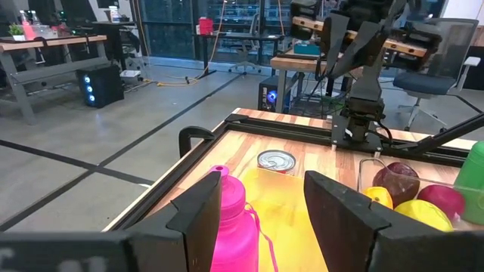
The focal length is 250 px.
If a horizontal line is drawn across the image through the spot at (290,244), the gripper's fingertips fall above it.
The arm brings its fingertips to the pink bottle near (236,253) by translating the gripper 0.017 metres left, 0.115 metres down and 0.073 metres forward.
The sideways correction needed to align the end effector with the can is 0.061 metres right.
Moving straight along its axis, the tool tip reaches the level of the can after 0.399 metres.
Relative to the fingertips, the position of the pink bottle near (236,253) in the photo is lower.
